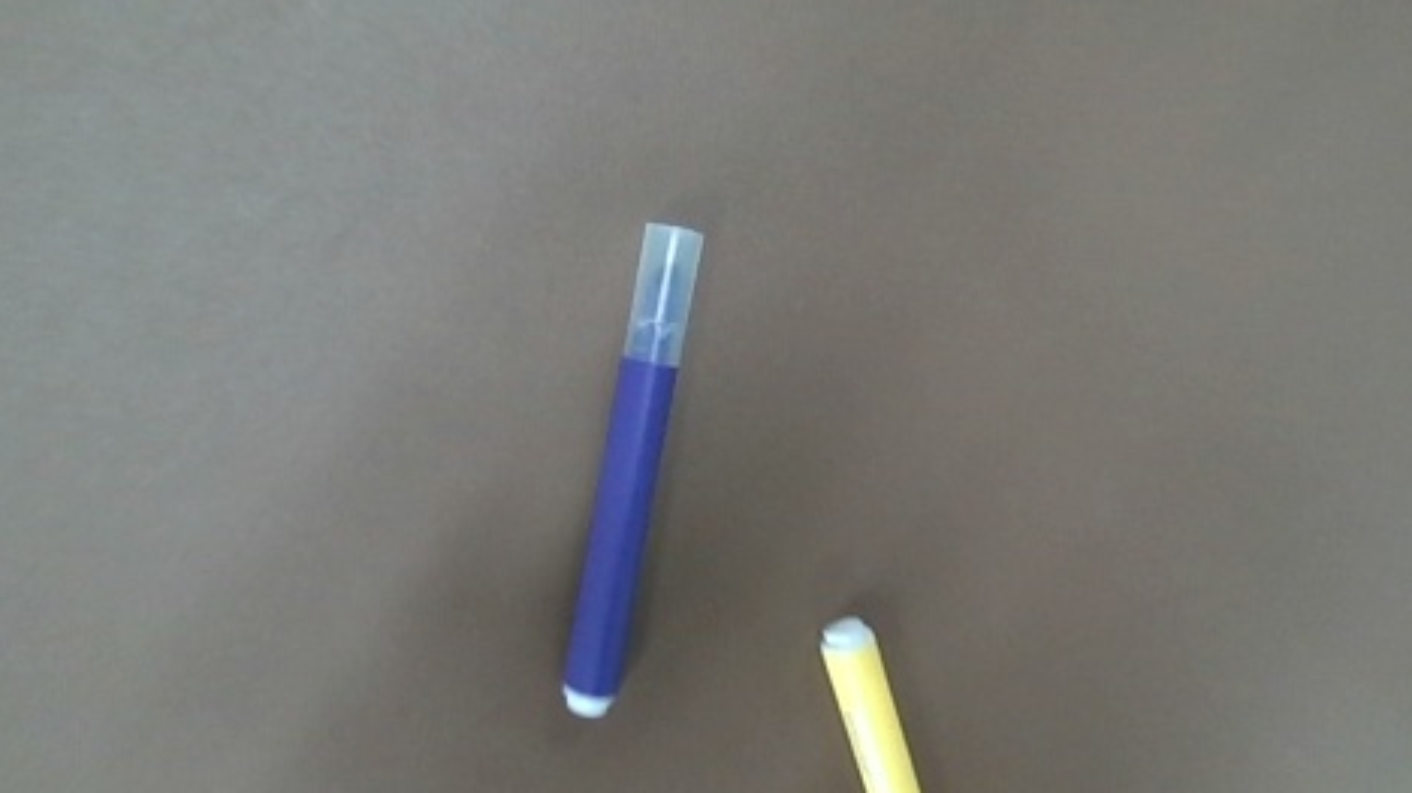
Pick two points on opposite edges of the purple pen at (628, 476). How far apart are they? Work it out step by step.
Real span ≈ 13.4 cm
Edges: (584, 716), (675, 227)
Apparent span = √((675 − 584)² + (716 − 227)²) = 497 px
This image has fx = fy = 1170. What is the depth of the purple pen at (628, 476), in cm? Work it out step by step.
Depth = focal length × real span / apparent span = 1170 × 13.4 / 497 = 31.5 cm
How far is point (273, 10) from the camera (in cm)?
27.7
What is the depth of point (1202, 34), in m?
0.329
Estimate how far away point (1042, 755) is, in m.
0.366
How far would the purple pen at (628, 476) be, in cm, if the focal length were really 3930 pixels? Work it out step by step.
Depth = focal length × real span / apparent span = 3930 × 13.4 / 497 = 106.0 cm
